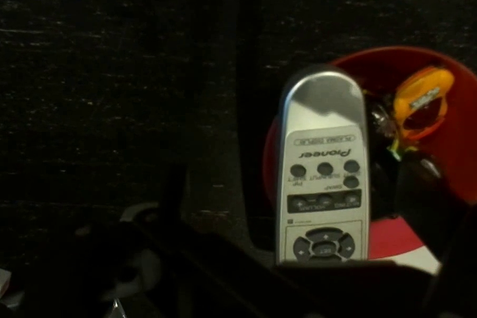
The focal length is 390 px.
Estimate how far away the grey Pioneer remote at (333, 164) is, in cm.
17.6
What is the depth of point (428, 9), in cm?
21.5
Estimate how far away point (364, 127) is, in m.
0.171
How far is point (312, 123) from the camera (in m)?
0.170
